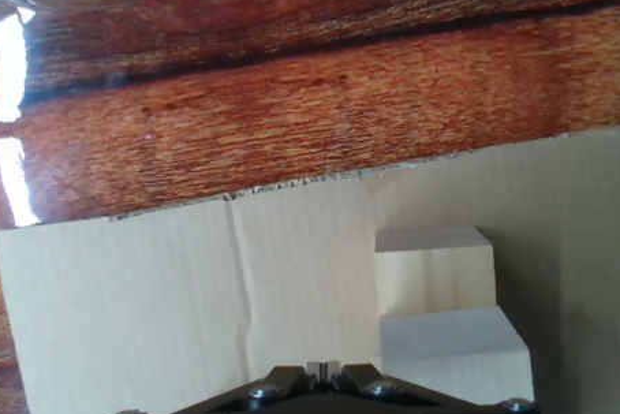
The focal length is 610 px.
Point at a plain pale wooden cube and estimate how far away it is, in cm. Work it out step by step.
Position in the image: (434, 263)
Edges: (376, 274), (493, 268)
Size in pixels = sqrt((493 - 376)**2 + (274 - 268)**2) = 117 px
Actual size ~ 5.7 cm
Distance from the camera = focal length * actual size / size in pixels = 610 * 5.7 / 117 = 29.7 cm
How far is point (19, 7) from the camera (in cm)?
36.8
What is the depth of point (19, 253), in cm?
38.1
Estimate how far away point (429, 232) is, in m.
0.35
